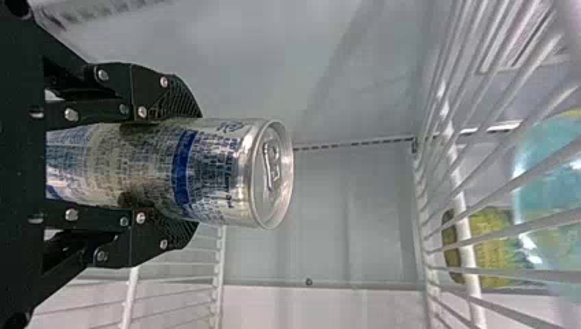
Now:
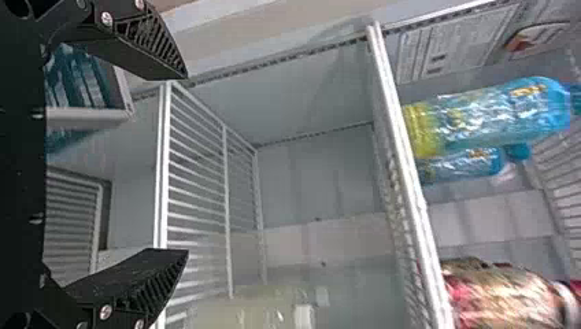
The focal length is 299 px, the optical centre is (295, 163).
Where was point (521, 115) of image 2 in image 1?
out of view
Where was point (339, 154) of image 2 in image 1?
[353, 181]
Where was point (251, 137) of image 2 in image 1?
hidden
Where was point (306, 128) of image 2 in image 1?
[305, 136]
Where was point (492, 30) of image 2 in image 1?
out of view
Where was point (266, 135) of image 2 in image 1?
hidden
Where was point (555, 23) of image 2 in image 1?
out of view
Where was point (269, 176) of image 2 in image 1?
hidden
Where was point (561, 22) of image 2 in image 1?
out of view
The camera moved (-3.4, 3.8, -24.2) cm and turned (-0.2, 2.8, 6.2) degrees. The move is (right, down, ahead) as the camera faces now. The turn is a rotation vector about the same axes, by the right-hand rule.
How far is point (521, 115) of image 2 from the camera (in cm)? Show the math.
In image 1: out of view, so can't triangulate
Depth ~ 29.3 cm
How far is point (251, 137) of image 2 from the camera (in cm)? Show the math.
In image 1: hidden, so can't triangulate
Depth ~ 66.0 cm
